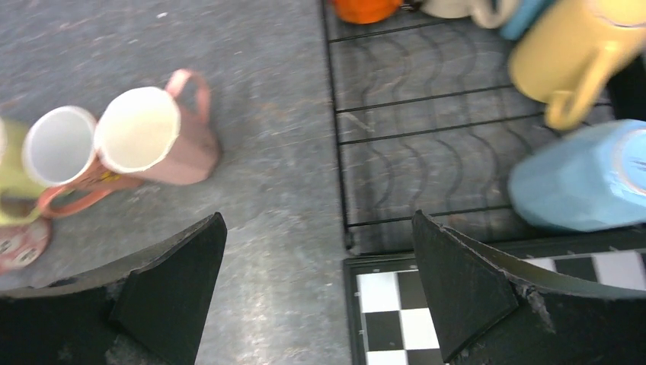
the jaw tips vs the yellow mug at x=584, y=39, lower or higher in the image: Lower.
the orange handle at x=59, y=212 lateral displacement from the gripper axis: 29 centimetres to the left.
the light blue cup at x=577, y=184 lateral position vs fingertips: 18 centimetres to the right.
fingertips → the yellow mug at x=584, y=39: 27 centimetres.
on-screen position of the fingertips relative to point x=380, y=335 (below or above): Above.
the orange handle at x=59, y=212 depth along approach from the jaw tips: 12 centimetres.
